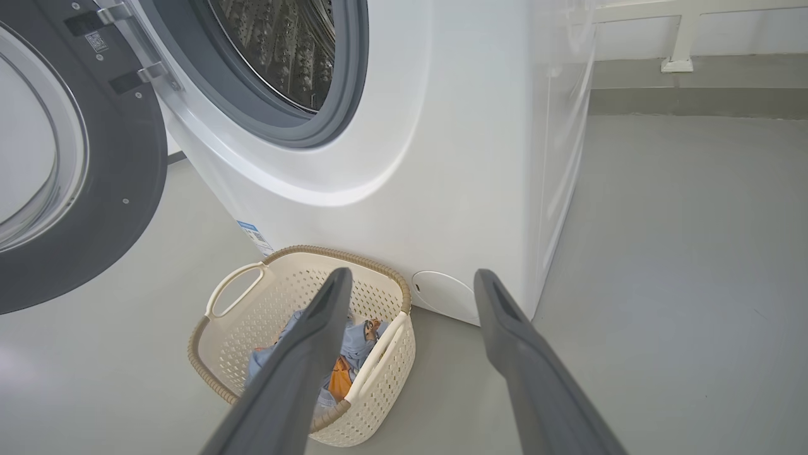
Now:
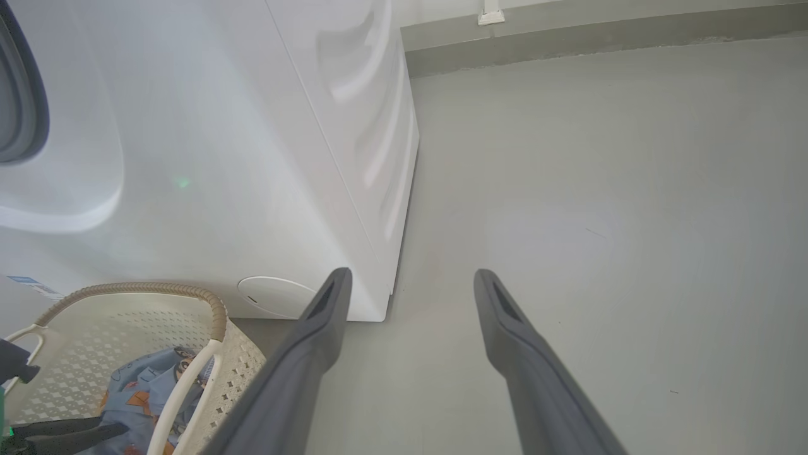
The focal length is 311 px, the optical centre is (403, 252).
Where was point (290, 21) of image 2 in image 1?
[555, 93]
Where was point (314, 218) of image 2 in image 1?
[518, 242]
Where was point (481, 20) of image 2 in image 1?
[665, 67]
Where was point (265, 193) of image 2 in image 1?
[490, 214]
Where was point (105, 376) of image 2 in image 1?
[289, 313]
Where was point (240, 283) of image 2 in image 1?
[418, 273]
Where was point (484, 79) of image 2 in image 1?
[657, 128]
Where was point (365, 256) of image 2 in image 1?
[532, 280]
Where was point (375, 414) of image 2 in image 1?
[501, 417]
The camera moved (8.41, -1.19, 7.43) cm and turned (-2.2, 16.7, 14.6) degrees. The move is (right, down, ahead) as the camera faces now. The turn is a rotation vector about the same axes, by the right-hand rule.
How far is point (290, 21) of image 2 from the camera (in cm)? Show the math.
Match in image 1: (555, 93)
Lens distortion: small
Corrected for the turn = (555, 93) rotated by (2.2, -16.7, -14.6) degrees = (415, 70)
Disparity in x = 415 - 290 = 125 px
Pixels from centre = 415 - 403 = 12 px
Depth = (focal length * move right - pixels from centre * move ahead) / disparity = (311 * 8.41 - 12 * 7.43) / 125 = (2615.51 - 89.16) / 125 = 2526.35 / 125 = 20.2 cm
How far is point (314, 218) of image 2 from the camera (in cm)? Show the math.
Match in image 1: (518, 242)
Lens distortion: small
Corrected for the turn = (518, 242) rotated by (2.2, -16.7, -14.6) degrees = (416, 215)
Disparity in x = 416 - 314 = 102 px
Pixels from centre = 416 - 403 = 13 px
Depth = (focal length * move right - pixels from centre * move ahead) / disparity = (311 * 8.41 - 13 * 7.43) / 102 = (2615.51 - 96.59) / 102 = 2518.92 / 102 = 24.7 cm
